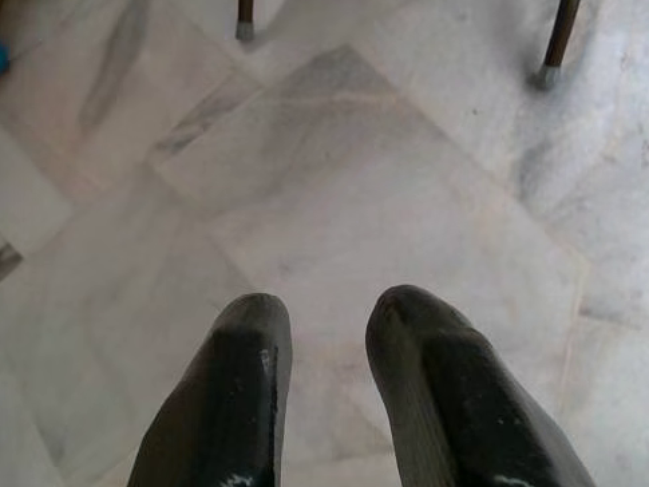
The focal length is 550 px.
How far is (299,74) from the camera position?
0.817 m

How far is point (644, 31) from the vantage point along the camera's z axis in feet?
2.451

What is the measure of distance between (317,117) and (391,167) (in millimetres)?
134

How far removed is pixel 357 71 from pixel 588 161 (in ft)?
1.096

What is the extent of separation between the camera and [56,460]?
77.2 centimetres

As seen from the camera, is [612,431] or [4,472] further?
[4,472]

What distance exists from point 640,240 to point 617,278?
57mm

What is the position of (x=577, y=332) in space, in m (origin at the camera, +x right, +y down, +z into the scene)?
(0.311, 0.111, 0.680)

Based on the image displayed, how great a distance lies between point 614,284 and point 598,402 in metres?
0.146

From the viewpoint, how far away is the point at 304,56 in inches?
32.35

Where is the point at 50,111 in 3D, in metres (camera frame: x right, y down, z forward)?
(-0.448, -0.215, 0.865)

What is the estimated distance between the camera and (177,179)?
0.821 meters

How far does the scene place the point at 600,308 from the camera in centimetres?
68.3

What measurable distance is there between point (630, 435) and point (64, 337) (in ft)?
2.576

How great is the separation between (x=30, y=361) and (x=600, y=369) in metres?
0.805

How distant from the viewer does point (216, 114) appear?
82.8 centimetres

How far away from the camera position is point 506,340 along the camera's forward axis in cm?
68.9

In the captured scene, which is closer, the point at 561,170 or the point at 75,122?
the point at 561,170

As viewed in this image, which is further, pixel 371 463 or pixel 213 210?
pixel 213 210

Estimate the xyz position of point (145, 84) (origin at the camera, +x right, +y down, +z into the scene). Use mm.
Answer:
(-285, -251, 853)

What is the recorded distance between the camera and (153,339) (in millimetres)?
785
